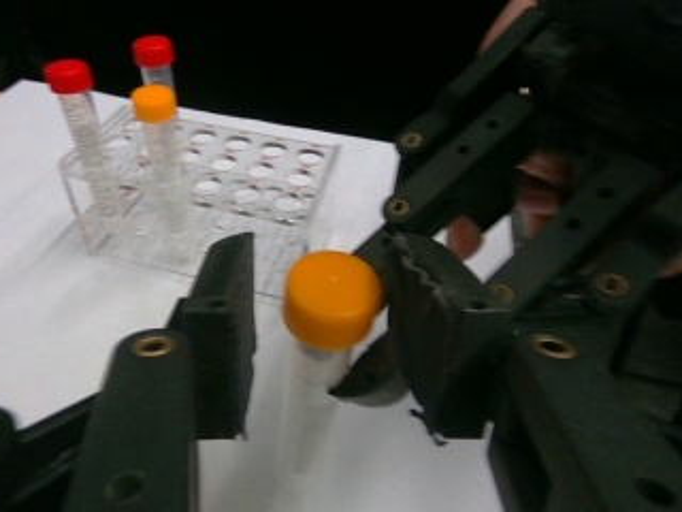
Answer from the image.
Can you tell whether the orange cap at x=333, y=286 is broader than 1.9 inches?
No
